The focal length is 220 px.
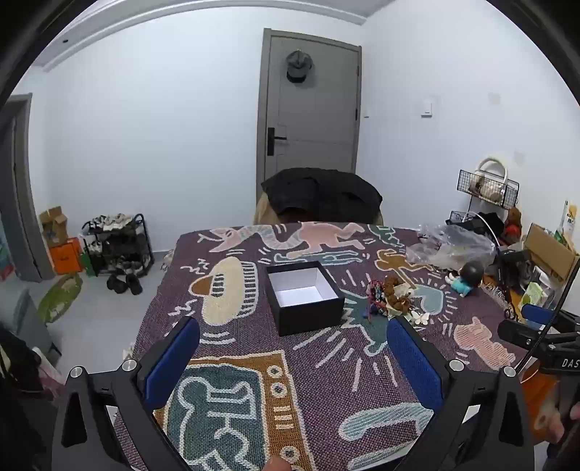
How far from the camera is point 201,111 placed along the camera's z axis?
1.373 metres

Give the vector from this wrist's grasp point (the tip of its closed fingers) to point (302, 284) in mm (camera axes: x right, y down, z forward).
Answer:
(21, 28, 300)

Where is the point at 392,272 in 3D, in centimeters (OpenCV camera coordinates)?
(24.1, 5.0, 50.0)

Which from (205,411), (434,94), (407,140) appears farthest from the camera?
(407,140)

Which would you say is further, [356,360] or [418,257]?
[418,257]

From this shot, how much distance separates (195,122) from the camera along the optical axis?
4.607 ft

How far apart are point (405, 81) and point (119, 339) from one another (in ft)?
8.187

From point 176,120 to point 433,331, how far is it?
1.933m

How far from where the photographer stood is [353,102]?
158.3 centimetres

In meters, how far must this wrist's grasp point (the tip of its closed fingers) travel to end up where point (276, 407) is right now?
0.176

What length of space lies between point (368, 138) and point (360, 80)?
0.595 metres

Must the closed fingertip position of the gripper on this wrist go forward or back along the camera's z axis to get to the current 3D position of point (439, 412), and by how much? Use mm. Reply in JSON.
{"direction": "back", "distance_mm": 89}

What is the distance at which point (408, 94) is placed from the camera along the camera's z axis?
1029 mm

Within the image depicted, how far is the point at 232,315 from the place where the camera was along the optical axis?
35.9 centimetres

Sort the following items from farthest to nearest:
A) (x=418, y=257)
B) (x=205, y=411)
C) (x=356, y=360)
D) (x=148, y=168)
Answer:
1. (x=148, y=168)
2. (x=418, y=257)
3. (x=356, y=360)
4. (x=205, y=411)

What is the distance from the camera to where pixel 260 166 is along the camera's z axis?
1.697 meters

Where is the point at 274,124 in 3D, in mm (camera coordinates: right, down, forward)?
(-135, -1009, 1556)

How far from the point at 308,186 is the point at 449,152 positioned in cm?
80.8

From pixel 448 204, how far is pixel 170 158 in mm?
1929

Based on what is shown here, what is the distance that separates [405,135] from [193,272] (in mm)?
1440

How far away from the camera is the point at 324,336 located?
1.076ft

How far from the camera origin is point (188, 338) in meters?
0.089

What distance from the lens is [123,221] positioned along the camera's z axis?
1418 millimetres

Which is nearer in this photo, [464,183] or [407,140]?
[464,183]

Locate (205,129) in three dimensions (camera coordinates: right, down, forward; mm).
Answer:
(-673, -953, 1452)

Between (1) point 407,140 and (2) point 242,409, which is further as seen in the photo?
(1) point 407,140

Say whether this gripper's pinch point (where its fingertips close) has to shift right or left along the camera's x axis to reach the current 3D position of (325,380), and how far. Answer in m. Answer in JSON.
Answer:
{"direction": "right", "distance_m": 0.044}
